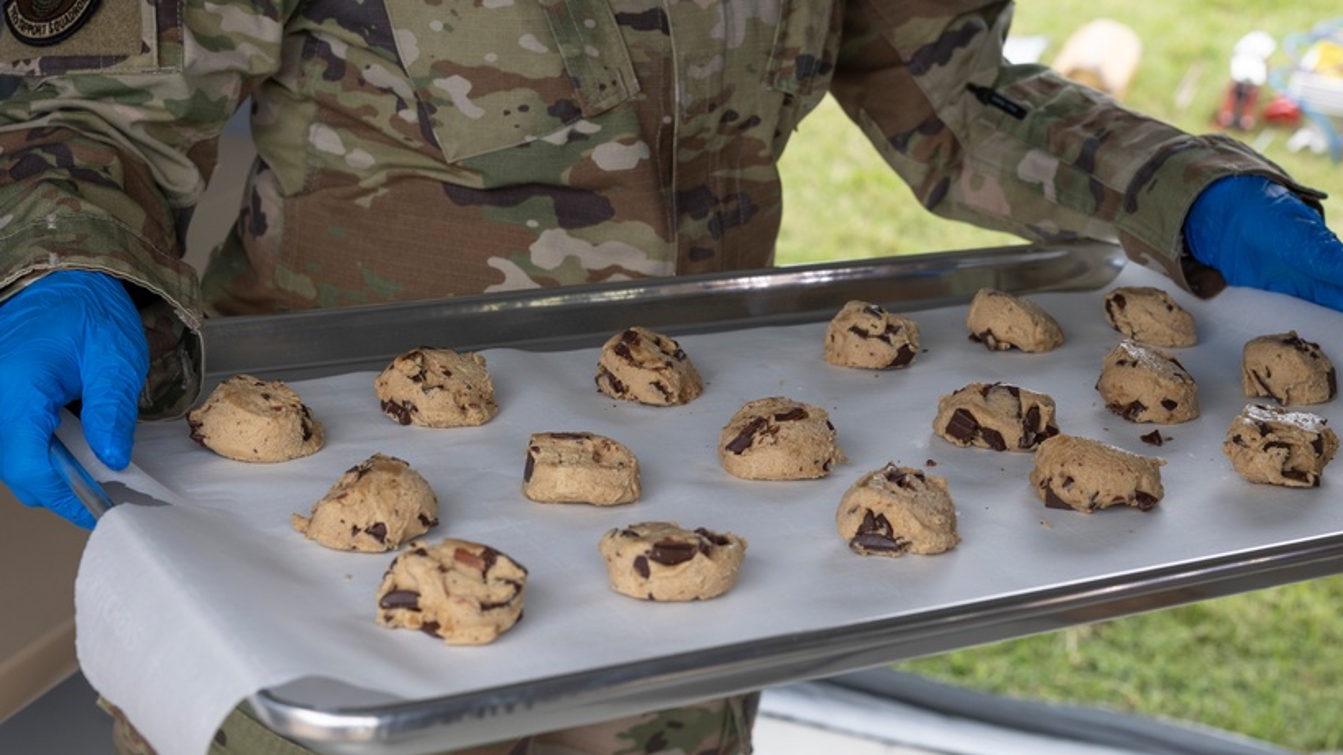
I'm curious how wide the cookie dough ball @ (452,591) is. ~0.07 metres
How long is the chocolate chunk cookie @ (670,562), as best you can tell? ~0.07 metres
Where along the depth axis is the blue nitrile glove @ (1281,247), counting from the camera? ~1.52 metres
